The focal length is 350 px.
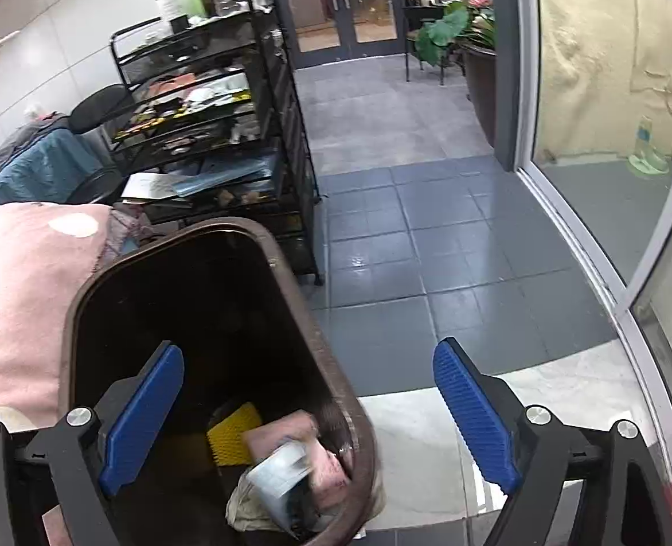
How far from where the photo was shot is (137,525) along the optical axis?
0.700 ft

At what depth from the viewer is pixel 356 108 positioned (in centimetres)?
241.3

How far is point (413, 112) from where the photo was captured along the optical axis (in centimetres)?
220.9

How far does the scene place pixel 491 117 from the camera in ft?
5.153

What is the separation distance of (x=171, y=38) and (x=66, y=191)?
741mm

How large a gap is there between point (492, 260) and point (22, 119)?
2.025 meters

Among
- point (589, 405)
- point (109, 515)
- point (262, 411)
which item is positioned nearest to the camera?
point (109, 515)

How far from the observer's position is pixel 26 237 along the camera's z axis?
283mm

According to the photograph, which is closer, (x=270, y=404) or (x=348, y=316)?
(x=270, y=404)

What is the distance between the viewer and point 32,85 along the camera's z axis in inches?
35.86

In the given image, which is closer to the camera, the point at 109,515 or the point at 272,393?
the point at 109,515

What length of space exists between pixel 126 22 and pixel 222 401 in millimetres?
1259

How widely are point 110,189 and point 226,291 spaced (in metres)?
0.860

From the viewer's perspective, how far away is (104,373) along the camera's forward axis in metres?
0.265

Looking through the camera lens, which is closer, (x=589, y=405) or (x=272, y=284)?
(x=272, y=284)

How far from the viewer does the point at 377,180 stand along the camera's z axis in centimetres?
151.6

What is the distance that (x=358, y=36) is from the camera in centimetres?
341.7

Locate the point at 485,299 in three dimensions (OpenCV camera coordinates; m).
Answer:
(0.441, 0.082, 0.971)

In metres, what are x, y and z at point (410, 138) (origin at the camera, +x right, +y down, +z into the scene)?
(0.448, -0.783, 1.945)

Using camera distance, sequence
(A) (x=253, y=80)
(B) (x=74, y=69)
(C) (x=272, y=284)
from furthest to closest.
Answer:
(B) (x=74, y=69) → (A) (x=253, y=80) → (C) (x=272, y=284)

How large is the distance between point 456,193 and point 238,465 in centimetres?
126.0

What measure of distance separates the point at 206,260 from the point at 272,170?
1.487 feet

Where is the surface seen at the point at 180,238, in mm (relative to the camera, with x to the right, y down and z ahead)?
(-148, -32, 313)
